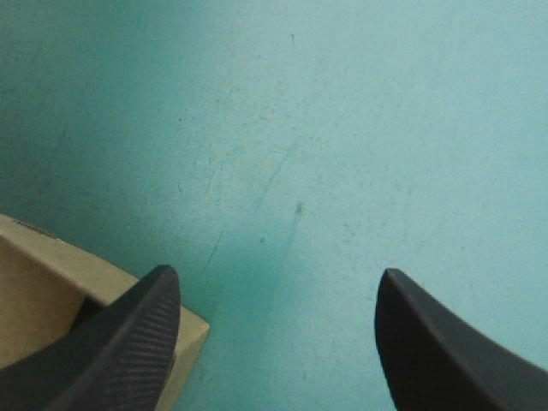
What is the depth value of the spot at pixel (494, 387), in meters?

0.066 meters

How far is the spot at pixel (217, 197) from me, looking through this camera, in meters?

0.331 meters

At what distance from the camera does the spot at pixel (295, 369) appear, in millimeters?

314 millimeters

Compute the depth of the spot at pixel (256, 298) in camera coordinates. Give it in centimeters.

32.1 centimeters

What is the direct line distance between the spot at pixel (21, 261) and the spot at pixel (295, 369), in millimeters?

216 millimeters

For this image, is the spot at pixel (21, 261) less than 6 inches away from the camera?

nope

